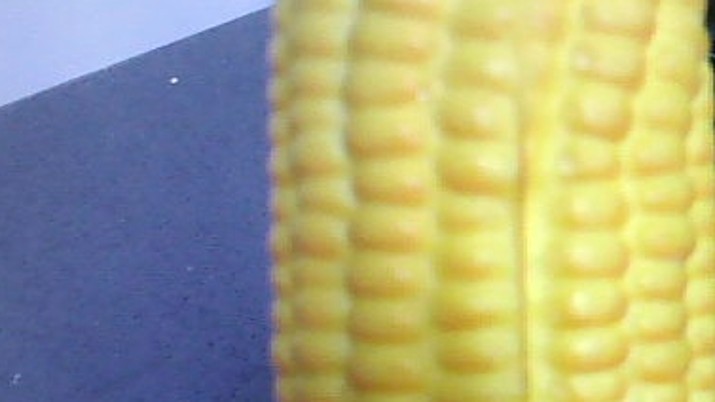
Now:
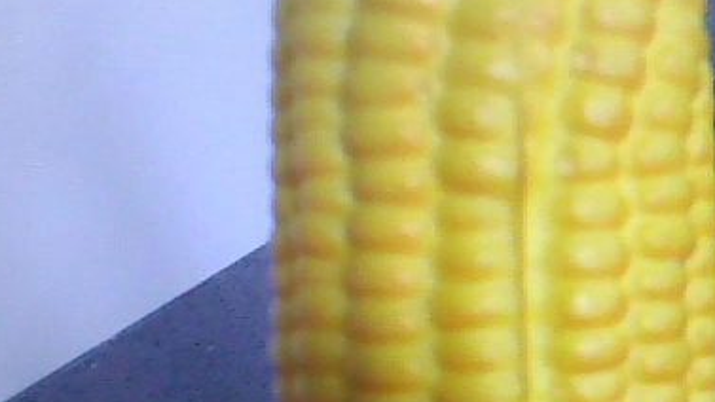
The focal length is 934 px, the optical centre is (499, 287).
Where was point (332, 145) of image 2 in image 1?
moved
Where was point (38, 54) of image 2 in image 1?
out of view
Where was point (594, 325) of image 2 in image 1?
moved
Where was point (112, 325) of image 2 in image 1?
[102, 48]
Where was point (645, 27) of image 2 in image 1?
moved
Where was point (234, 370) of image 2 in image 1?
[181, 83]
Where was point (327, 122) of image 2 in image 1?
moved
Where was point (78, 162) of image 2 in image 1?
out of view
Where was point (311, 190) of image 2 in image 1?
moved
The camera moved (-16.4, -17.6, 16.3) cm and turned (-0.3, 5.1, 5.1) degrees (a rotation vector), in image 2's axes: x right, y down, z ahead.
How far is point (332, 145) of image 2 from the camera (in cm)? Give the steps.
Same point in image 1: it moved, so can't triangulate
Depth by eye ≈ 8.5 cm
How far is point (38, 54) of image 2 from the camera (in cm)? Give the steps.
Same point in image 1: out of view, so can't triangulate
Depth by eye ≈ 40.7 cm
